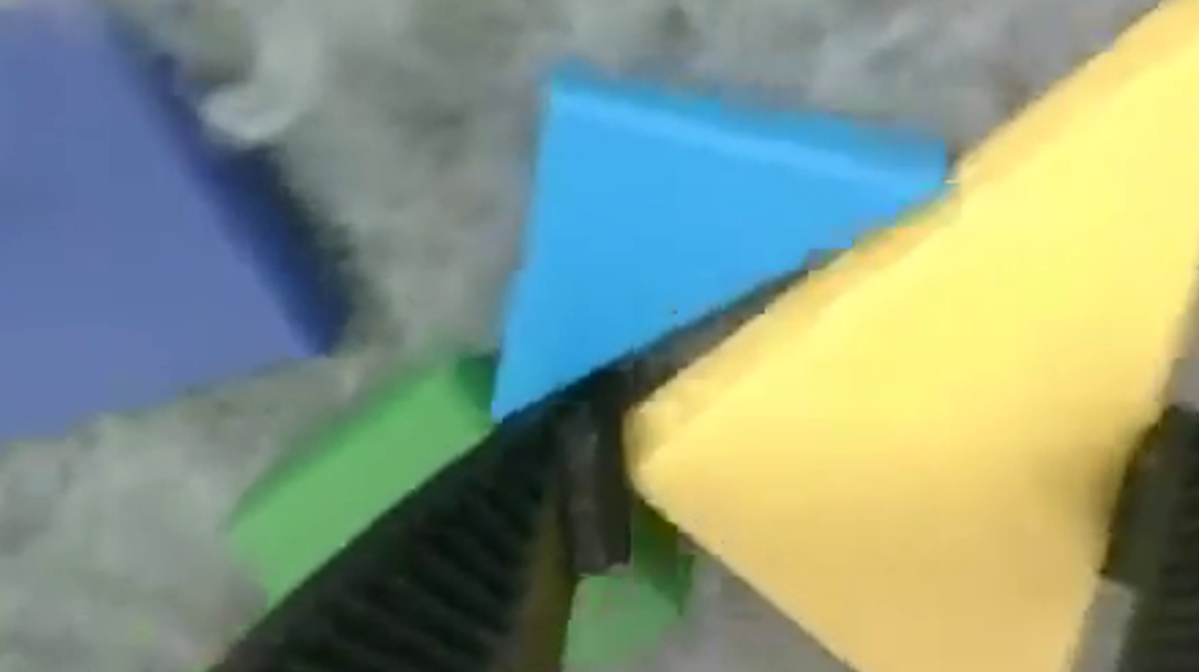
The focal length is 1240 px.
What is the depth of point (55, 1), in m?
0.107
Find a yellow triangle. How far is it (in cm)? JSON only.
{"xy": [899, 446], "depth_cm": 11.6}
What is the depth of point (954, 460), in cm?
11.6
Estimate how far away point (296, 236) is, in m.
0.118
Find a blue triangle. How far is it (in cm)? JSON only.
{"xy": [129, 266], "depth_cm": 11.5}
